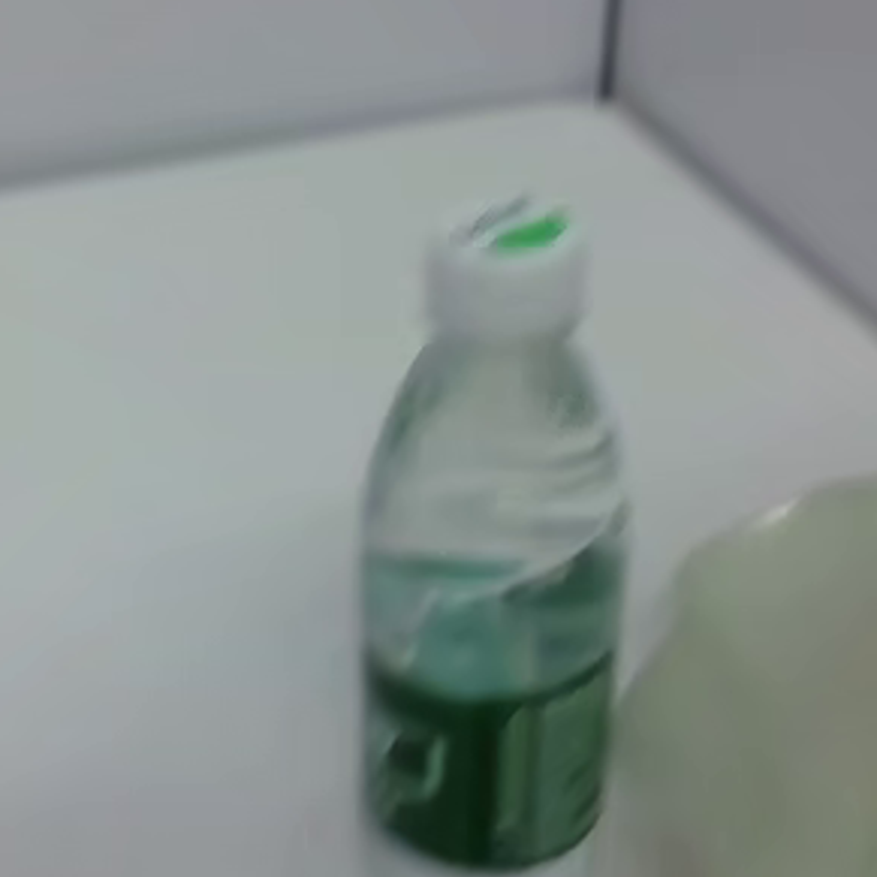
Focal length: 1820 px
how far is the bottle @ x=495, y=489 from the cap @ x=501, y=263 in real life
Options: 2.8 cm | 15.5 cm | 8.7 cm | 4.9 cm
4.9 cm

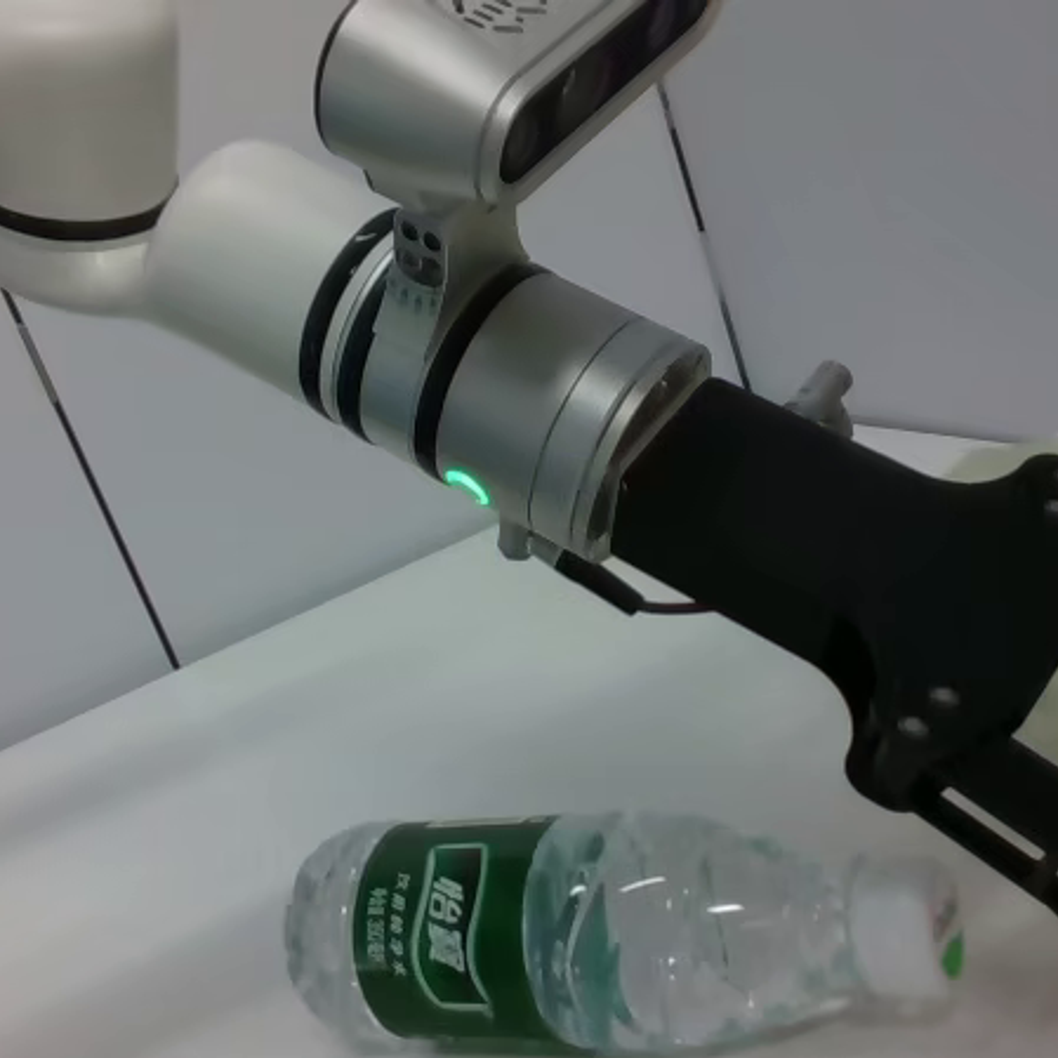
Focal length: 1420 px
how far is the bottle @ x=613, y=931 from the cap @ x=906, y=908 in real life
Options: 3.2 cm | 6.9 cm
6.9 cm

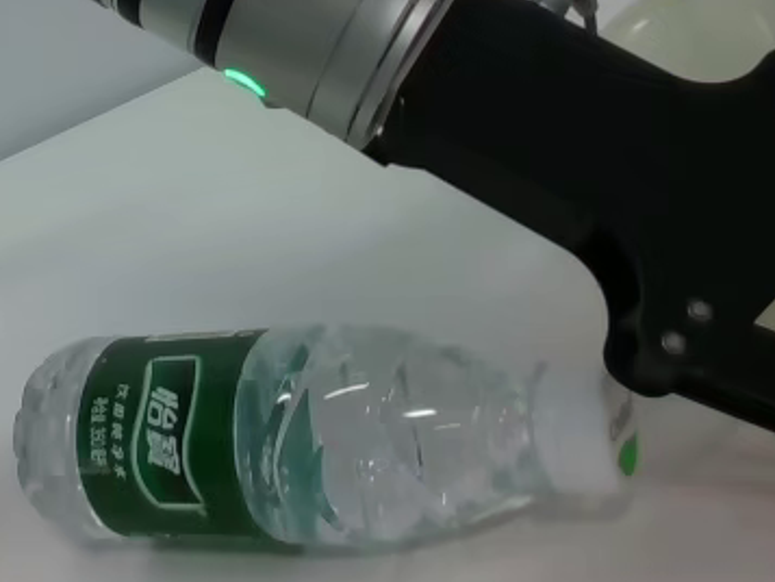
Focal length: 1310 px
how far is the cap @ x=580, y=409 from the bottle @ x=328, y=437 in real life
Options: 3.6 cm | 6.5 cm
6.5 cm

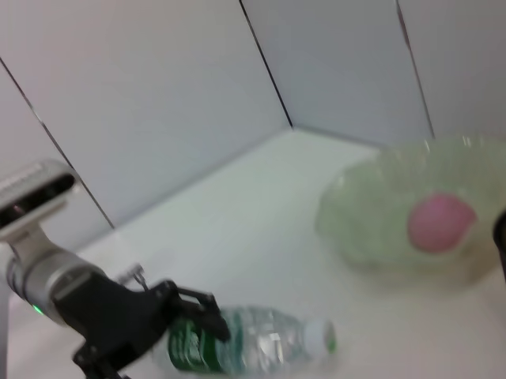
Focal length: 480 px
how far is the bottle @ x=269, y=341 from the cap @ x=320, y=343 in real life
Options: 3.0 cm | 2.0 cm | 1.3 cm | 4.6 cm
4.6 cm

